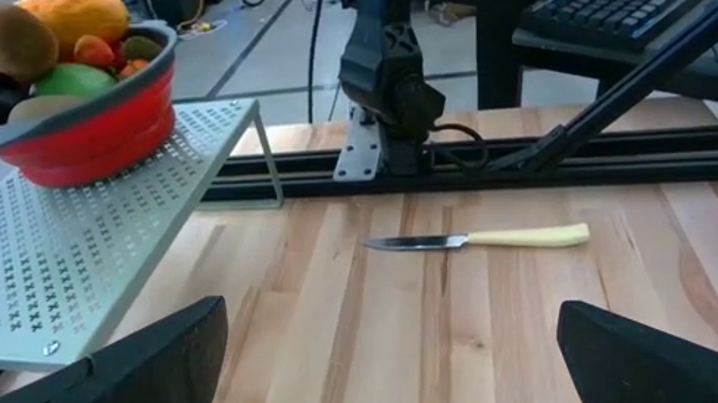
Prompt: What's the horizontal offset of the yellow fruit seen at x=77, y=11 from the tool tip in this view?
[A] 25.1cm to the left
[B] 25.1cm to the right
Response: A

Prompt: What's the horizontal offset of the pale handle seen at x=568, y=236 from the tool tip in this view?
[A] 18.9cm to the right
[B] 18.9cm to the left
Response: A

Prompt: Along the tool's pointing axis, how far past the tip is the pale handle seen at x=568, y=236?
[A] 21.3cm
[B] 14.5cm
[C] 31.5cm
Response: C

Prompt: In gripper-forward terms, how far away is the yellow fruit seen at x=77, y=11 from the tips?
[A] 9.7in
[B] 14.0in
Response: B

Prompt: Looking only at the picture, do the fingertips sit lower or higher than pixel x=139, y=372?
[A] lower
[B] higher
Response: B

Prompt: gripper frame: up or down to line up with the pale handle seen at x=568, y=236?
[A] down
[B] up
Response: A

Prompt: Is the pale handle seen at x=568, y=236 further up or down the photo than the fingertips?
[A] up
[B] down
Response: A

